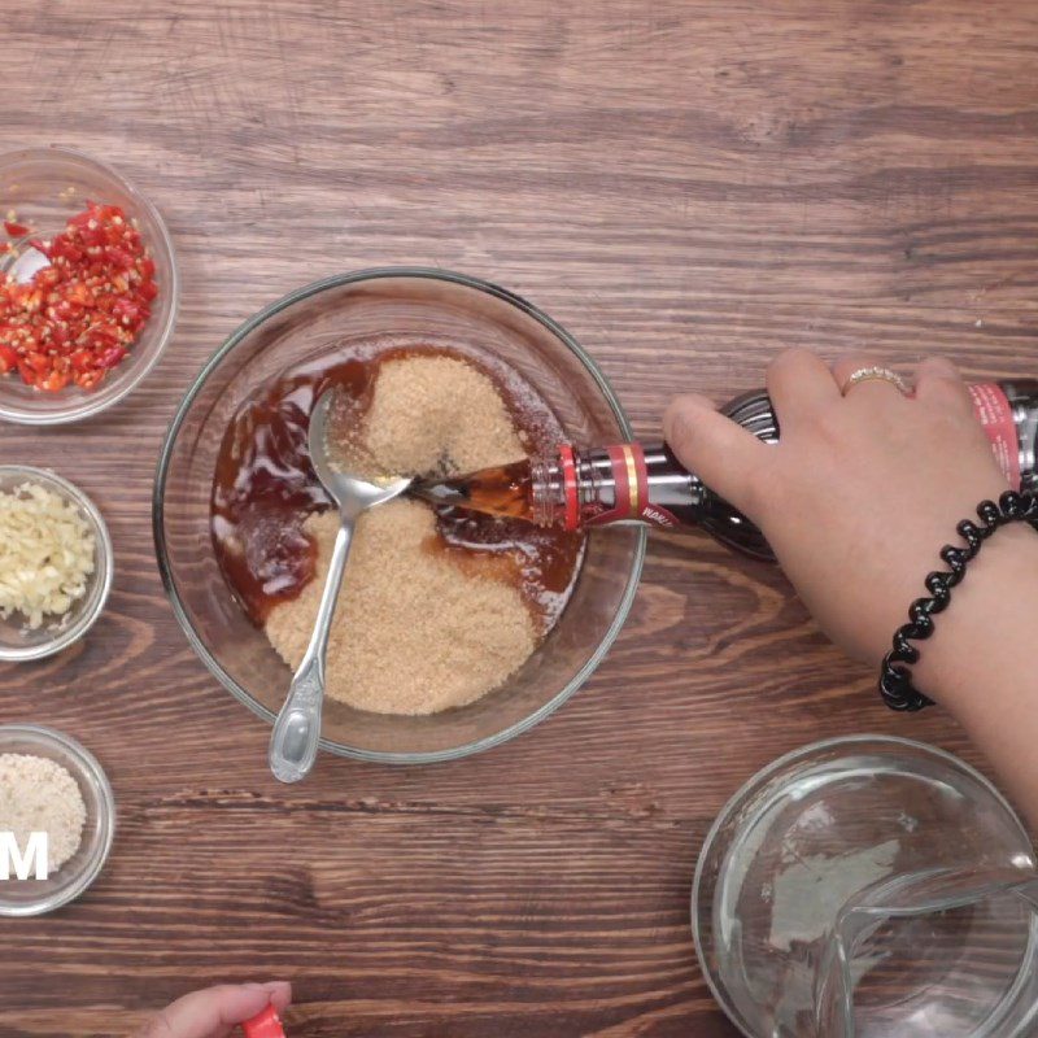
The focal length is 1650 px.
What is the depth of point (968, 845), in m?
0.71
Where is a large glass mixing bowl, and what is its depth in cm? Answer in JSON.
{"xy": [402, 326], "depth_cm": 73.4}
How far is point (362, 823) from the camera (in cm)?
74.4
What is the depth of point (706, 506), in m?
0.68
